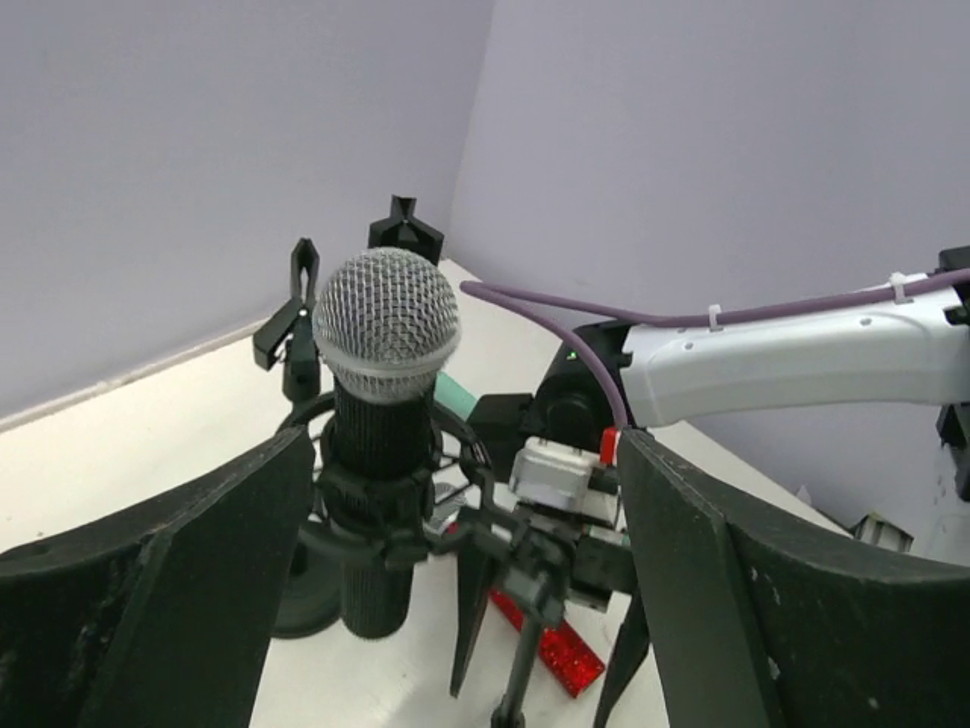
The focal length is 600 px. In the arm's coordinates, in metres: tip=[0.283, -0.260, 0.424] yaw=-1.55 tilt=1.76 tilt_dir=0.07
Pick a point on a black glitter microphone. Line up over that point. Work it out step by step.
Black glitter microphone: pixel (385, 311)
Going straight down, the gripper lands: below the image
Gap right in the image ≈ -0.029 m
Gap up in the image ≈ 0.085 m
Image right, in the arm's axes = (cos(yaw), sin(yaw)) = (cos(-1.55), sin(-1.55)) = (0.021, -1.000)
Image up, in the arm's axes = (-sin(yaw), cos(yaw)) = (1.000, 0.021)
Move = gap right · image right + gap up · image up = -0.029 · (0.021, -1.000) + 0.085 · (1.000, 0.021) = (0.084, 0.031) m
Goal = tip + move = (0.283, -0.260) + (0.084, 0.031) = (0.367, -0.229) m
Distance to move = √(0.084² + 0.031²) = 0.090 m
Lined up before moving (within 0.02 m)? 0.090 ≥ 0.02, so no
